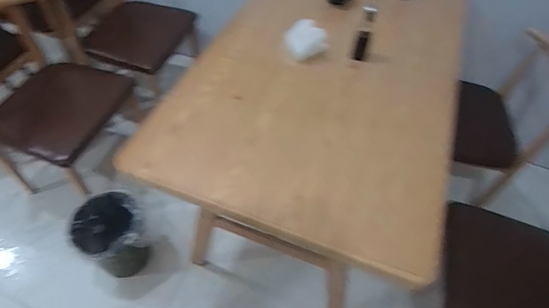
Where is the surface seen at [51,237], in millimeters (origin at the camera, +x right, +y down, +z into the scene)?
(-828, 310, 1385)

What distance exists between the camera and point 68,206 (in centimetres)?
149.8

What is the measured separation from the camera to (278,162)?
0.84 metres

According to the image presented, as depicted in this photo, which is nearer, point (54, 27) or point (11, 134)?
point (11, 134)

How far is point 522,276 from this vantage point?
1.06 metres

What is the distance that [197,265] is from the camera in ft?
4.63

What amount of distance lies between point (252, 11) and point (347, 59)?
1.070ft

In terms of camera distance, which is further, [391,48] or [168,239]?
[168,239]

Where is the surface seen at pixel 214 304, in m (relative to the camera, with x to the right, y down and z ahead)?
(-0.218, 0.548, 1.356)

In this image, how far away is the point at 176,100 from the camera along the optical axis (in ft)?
3.13

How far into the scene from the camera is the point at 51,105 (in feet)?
4.29

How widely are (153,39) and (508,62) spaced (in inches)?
53.94

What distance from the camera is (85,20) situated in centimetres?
176.8

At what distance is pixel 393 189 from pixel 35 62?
1569 millimetres

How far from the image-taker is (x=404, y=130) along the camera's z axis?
925 mm

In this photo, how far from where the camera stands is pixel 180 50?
162.4 cm

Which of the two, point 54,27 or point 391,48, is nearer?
point 391,48

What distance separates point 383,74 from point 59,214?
1.33 meters

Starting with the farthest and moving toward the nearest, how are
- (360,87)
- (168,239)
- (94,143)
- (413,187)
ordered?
1. (94,143)
2. (168,239)
3. (360,87)
4. (413,187)

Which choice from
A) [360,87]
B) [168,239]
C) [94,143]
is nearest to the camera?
[360,87]

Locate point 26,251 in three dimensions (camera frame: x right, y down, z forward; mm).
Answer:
(-922, 360, 1381)

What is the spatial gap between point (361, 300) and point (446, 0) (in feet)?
3.51

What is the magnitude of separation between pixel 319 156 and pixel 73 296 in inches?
41.60
